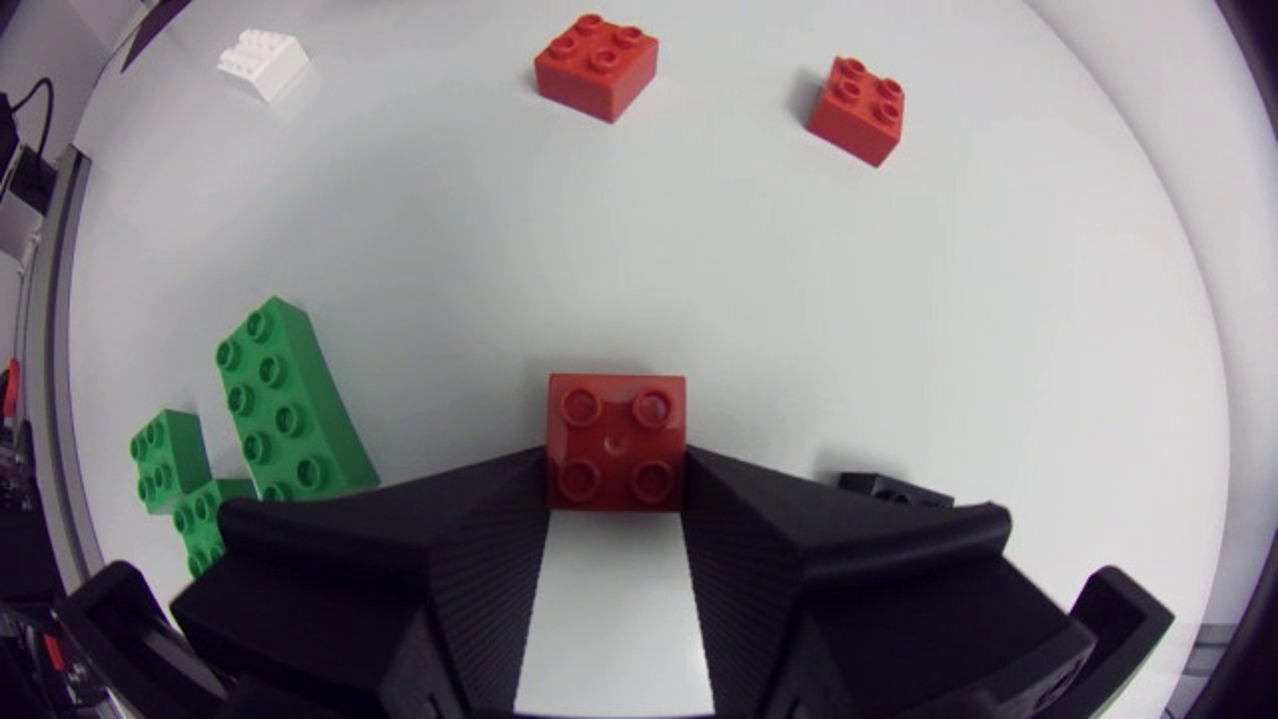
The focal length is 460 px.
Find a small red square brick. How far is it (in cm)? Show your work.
Pixel: (614, 412)
Edge pixels: (548, 442), (685, 442)
Size in pixels = 685 − 548 = 137 px
Physical size ≈ 3.2 cm
Depth = focal length × physical size / size in pixels = 460 × 3.2 / 137 = 10.7 cm
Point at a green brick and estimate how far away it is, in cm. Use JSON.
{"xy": [300, 440], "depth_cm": 9.7}
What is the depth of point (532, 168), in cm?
13.9
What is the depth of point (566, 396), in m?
0.103
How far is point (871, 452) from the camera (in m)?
0.118
